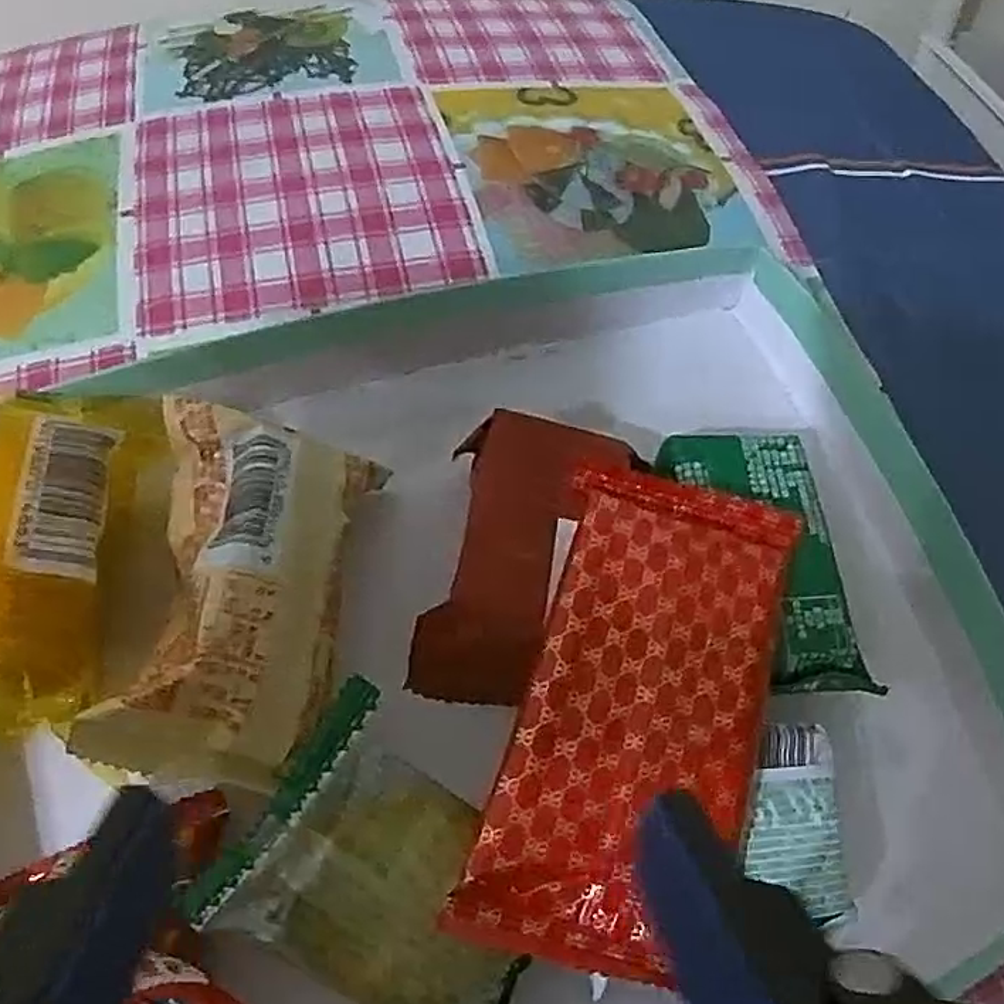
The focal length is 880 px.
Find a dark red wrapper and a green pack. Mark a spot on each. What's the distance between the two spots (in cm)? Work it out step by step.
Dark red wrapper: at (504, 546), depth ≈ 22.0 cm
Green pack: at (800, 535), depth ≈ 22.0 cm
Difference across the image ≈ 8.2 cm
Depth difference = 22.0 − 22.0 = 0.0 cm
Straight-line distance = √(difference across the image² + depth difference²) = √(8.2² + 0.0²) = 8.2 cm
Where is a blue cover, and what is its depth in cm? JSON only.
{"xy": [922, 135], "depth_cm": 36.6}
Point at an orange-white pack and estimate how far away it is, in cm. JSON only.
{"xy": [238, 603], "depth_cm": 19.0}
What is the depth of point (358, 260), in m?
0.298
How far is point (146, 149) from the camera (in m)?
0.322
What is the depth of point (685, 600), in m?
0.198
